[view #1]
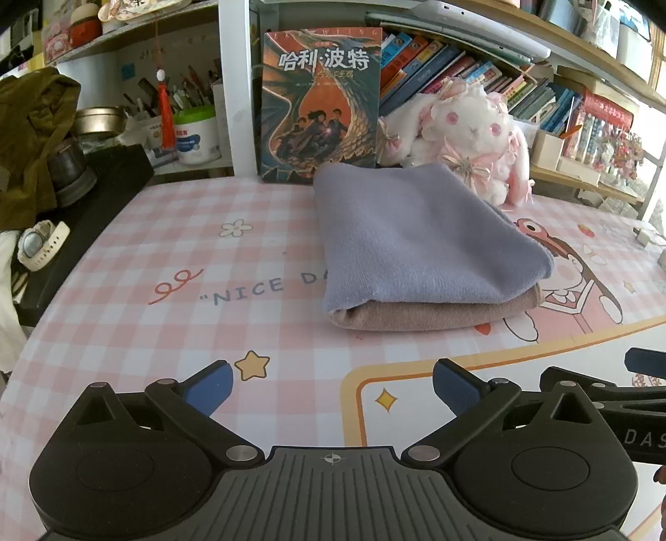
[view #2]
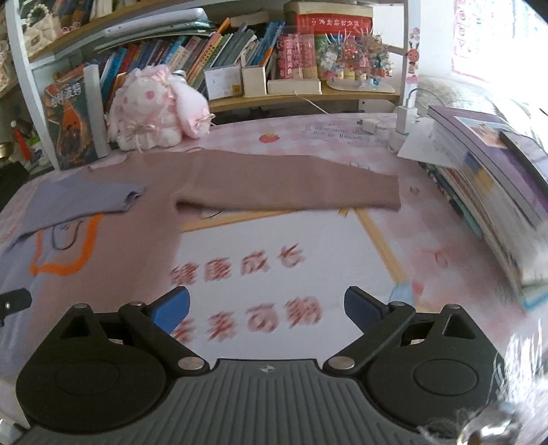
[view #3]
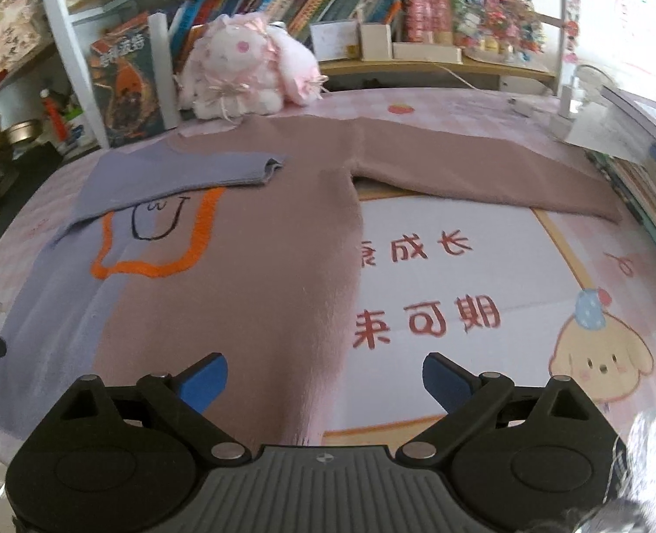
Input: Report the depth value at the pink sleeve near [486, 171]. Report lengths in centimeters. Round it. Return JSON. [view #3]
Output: {"estimate_cm": 28}
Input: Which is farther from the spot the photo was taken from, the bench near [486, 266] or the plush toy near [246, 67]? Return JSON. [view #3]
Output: {"estimate": "plush toy"}
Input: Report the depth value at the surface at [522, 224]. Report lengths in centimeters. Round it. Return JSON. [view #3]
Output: {"estimate_cm": 24}
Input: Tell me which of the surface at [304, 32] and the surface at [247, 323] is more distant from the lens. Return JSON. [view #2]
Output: {"estimate": "surface at [304, 32]"}
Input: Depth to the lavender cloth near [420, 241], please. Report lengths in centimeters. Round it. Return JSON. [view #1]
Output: {"estimate_cm": 24}
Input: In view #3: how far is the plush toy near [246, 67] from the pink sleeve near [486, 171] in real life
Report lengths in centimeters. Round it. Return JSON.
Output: {"estimate_cm": 35}
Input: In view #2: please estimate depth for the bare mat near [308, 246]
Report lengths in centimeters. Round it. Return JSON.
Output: {"estimate_cm": 26}
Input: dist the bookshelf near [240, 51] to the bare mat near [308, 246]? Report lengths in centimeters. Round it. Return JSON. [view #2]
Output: {"estimate_cm": 50}
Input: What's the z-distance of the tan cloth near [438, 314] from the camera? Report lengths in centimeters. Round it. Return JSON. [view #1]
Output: {"estimate_cm": 22}
